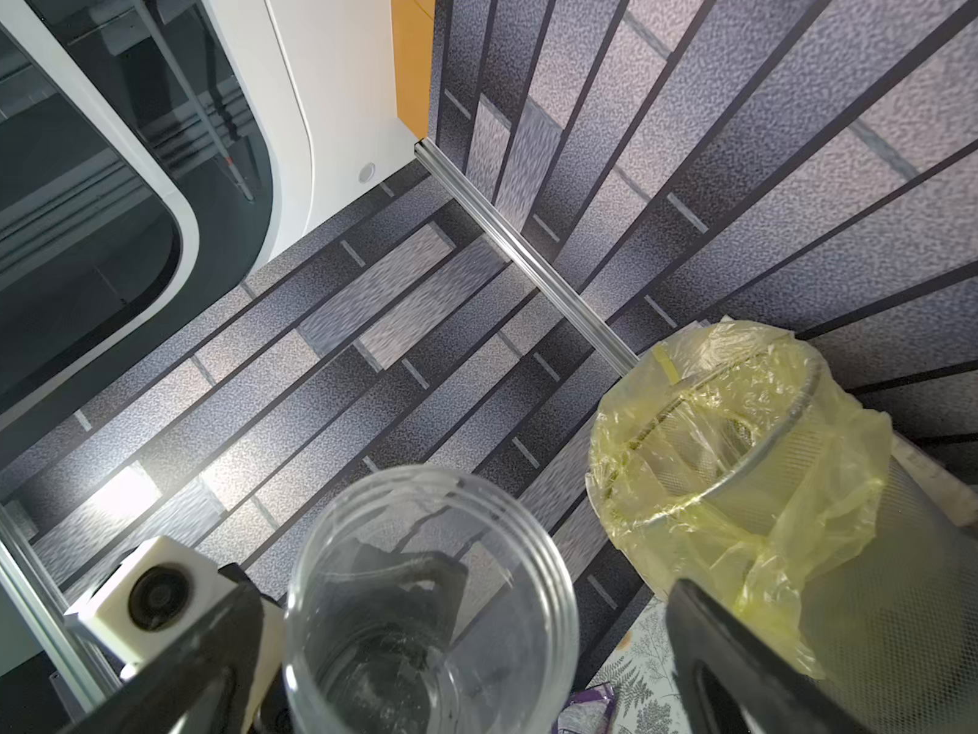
**Question:** Right or left: which way to slide the gripper toward the yellow bag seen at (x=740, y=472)?
[A] right
[B] left
**Answer:** A

**Question:** So how far away from us is the yellow bag in this picture?
[A] 5.9 inches
[B] 11.7 inches
**Answer:** B

